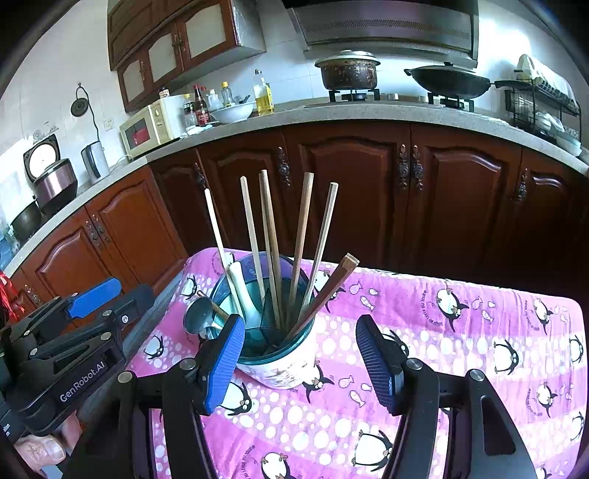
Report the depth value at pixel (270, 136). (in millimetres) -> 678 millimetres
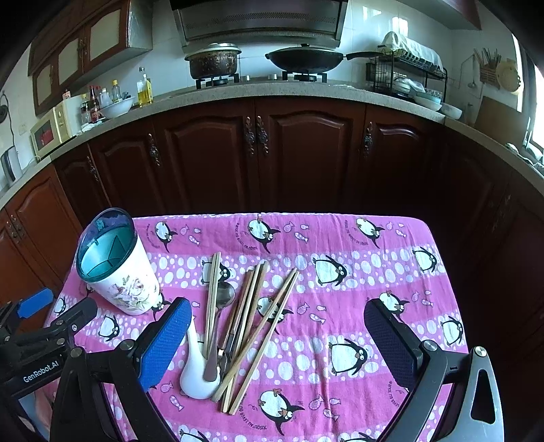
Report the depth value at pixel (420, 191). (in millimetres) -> 808 millimetres
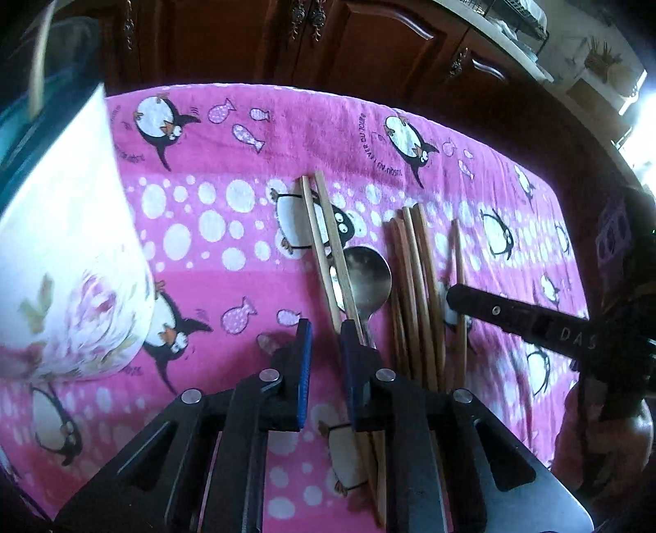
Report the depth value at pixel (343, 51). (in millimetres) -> 438 millimetres
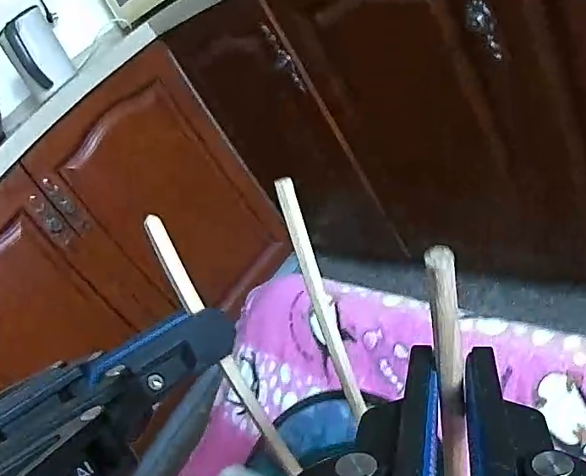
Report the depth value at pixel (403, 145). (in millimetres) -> 889 millimetres
